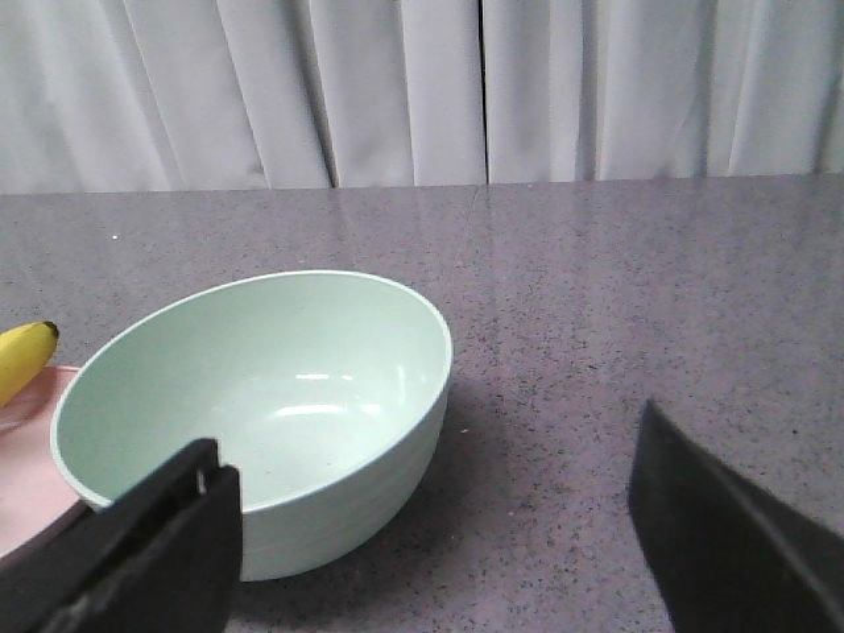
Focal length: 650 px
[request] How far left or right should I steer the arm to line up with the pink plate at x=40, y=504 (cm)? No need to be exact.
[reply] 23 cm left
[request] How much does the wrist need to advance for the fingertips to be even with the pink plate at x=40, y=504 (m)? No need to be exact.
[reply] about 0.23 m
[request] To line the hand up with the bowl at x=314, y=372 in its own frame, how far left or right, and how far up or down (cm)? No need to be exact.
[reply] 7 cm left, 13 cm down
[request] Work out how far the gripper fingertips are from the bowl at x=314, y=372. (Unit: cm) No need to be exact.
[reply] about 33 cm
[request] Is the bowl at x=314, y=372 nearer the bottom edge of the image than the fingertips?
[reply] no
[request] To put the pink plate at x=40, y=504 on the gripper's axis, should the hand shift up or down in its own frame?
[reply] down
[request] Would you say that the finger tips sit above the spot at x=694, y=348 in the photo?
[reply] no
